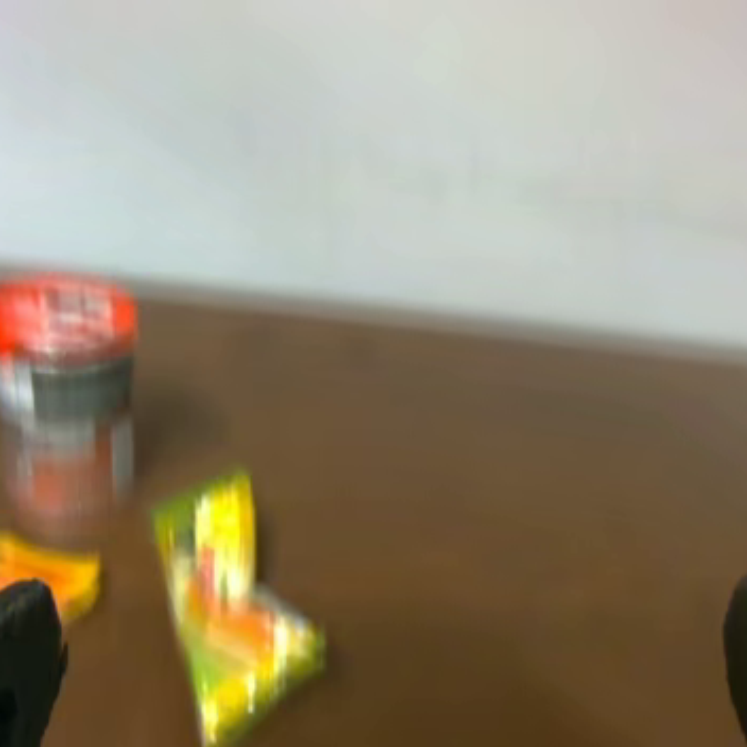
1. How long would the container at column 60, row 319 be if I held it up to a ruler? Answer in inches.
5.1 inches.
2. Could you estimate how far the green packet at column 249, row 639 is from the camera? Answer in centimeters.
27.4 centimeters.
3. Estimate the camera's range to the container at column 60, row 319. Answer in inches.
12.9 inches.
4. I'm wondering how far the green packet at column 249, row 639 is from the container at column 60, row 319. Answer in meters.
0.174 meters.
